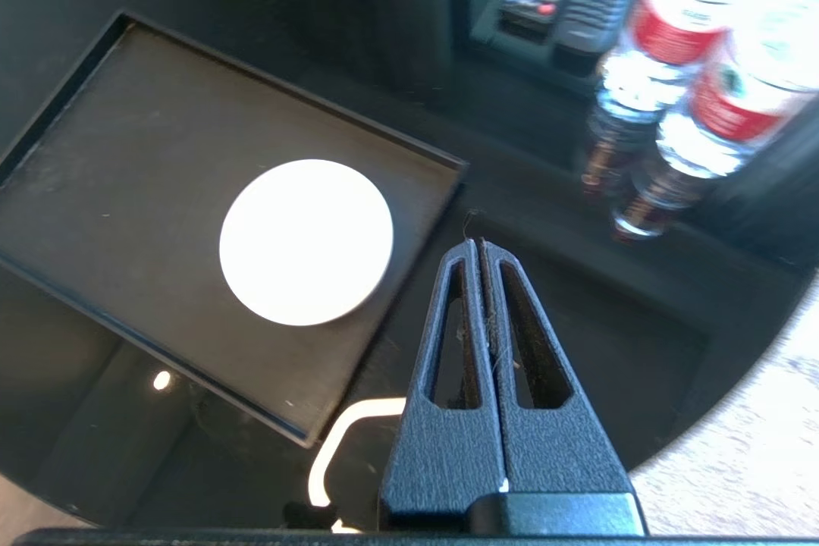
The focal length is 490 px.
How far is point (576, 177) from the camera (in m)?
0.395
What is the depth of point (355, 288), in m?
0.343
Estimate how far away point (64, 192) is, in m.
0.416
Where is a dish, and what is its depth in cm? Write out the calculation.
Location: (307, 241)
Edge pixels: (219, 242), (392, 242)
Size in the image = 392 - 219 = 173 px
Physical size ≈ 12.4 cm
Depth = focal length * physical size / size in the image = 490 * 12.4 / 173 = 35.1 cm
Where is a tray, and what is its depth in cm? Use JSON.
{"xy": [105, 189], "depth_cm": 41.4}
